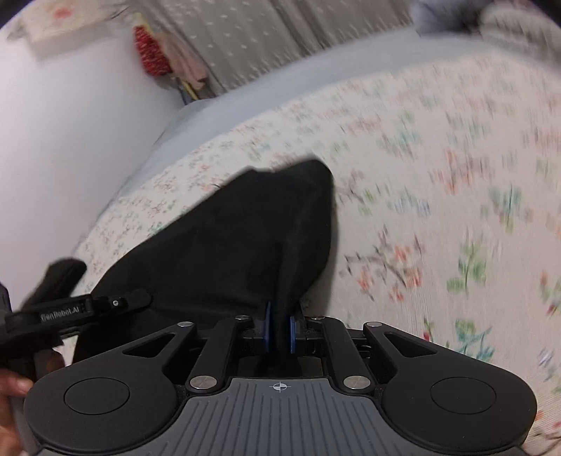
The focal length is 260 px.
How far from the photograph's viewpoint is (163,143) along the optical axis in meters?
1.10

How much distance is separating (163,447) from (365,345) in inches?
2.72

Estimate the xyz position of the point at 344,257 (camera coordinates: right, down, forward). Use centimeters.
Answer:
(4.5, 1.2, 19.5)

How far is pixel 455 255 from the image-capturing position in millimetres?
151

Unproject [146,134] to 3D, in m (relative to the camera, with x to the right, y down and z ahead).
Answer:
(-1.127, -0.874, 1.821)

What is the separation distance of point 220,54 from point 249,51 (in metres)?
0.26

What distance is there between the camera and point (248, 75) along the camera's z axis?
6.287ft

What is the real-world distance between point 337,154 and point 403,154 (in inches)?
3.28

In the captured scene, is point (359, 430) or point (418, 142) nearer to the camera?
point (359, 430)

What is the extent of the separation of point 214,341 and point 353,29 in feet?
7.10

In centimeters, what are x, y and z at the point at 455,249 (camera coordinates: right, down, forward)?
(11.6, 0.6, 15.3)

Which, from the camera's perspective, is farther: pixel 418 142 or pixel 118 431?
pixel 418 142

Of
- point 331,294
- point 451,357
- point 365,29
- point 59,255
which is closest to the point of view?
point 451,357

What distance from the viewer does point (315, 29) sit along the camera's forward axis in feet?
4.96

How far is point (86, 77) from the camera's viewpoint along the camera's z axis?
4.256ft

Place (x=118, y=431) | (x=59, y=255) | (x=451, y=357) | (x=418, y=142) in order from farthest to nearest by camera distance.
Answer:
(x=59, y=255), (x=418, y=142), (x=451, y=357), (x=118, y=431)

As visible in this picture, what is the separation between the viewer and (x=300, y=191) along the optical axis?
213mm

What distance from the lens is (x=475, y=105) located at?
23.4 centimetres

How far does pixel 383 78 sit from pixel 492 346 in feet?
1.61

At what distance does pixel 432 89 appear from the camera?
0.30 m

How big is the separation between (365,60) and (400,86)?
311 millimetres

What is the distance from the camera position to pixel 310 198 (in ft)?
0.67

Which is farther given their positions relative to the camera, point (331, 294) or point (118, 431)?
point (331, 294)
